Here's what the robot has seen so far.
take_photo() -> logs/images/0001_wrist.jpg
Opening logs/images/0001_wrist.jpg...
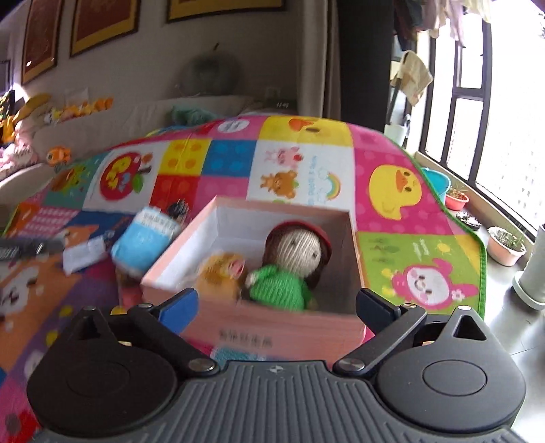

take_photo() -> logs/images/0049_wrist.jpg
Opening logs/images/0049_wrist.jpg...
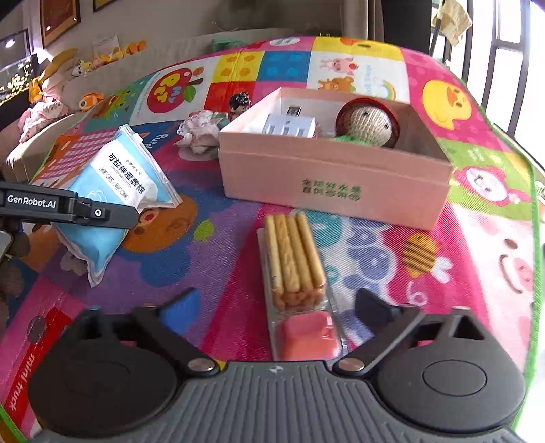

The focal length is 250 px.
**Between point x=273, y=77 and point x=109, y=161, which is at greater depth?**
Point x=273, y=77

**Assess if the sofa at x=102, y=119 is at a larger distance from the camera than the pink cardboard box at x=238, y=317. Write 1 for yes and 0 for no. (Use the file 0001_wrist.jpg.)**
1

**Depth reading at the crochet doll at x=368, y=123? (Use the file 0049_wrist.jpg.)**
24.0 centimeters

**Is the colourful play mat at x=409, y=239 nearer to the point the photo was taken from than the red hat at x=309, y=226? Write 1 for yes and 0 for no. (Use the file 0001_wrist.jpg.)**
0

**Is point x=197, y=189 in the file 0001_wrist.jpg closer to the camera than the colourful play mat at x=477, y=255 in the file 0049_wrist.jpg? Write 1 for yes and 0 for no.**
0

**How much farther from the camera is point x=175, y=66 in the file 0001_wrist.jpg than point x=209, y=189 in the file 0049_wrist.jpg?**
87.6 centimeters

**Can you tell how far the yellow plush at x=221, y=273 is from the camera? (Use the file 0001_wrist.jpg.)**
26.2 centimeters

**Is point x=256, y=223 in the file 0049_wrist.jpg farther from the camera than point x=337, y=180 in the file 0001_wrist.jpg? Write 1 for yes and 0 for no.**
0

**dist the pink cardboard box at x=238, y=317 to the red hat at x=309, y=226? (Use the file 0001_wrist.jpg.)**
13.7 centimeters

